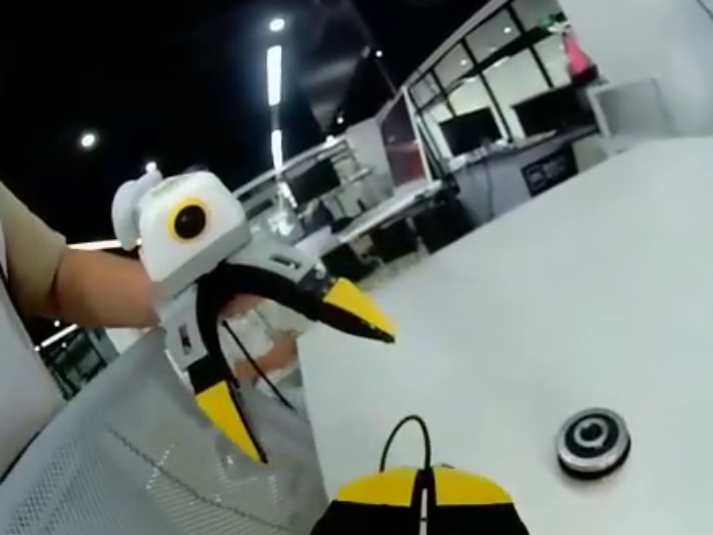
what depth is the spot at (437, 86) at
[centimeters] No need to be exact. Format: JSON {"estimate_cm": 406}
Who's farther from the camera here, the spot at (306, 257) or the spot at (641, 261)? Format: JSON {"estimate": "spot at (641, 261)"}
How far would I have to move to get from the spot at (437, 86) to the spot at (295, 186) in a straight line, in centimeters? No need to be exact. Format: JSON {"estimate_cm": 240}
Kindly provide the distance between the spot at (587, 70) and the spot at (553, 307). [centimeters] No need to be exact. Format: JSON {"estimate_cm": 240}
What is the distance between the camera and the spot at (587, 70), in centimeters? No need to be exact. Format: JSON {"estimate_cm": 167}
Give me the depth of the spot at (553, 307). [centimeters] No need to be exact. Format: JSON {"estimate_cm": 29}
